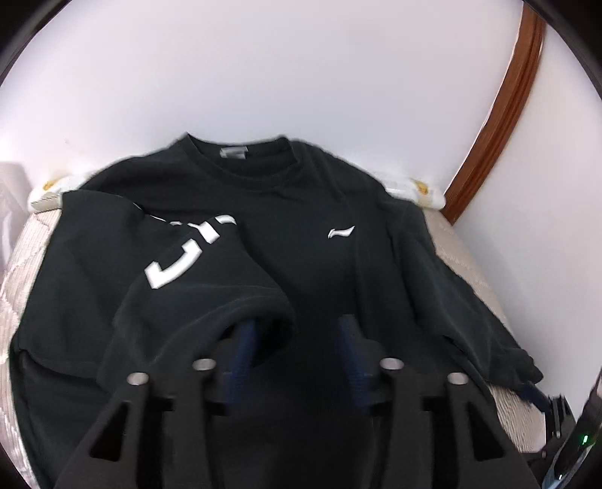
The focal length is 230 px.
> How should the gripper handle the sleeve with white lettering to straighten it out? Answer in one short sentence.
Pinch the fabric gently near the cuff and draw the sleeve outward without tugging hard.
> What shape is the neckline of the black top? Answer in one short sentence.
The neckline is round.
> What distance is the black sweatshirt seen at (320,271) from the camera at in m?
It's 0.254 m away.
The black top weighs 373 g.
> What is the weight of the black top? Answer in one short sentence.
The black top weighs 373 g.
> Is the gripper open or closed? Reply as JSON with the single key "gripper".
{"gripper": "open"}
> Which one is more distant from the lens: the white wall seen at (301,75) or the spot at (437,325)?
The white wall seen at (301,75) sits farther back.
